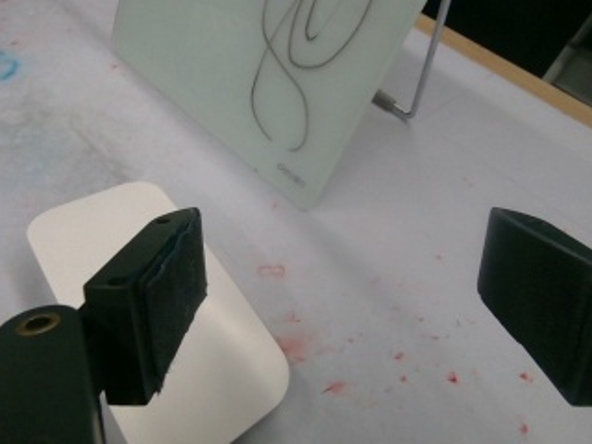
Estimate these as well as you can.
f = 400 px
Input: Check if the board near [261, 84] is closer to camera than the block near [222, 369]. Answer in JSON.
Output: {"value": false}
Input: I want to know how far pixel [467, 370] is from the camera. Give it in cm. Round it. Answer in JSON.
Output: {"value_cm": 20}
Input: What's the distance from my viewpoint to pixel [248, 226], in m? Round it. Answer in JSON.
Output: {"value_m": 0.23}
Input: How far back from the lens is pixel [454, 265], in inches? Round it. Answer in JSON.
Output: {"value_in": 9}
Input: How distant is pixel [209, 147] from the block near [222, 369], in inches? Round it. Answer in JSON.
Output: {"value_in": 6}
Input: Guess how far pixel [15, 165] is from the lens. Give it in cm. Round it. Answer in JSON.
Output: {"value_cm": 23}
